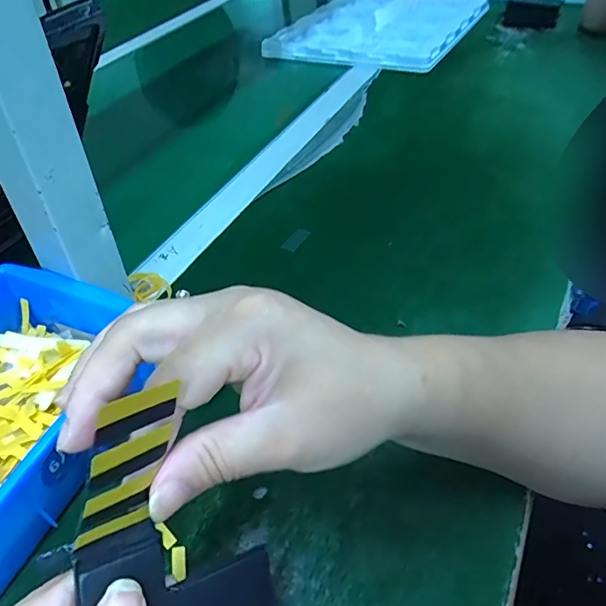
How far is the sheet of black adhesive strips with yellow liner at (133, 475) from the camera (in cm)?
15.2
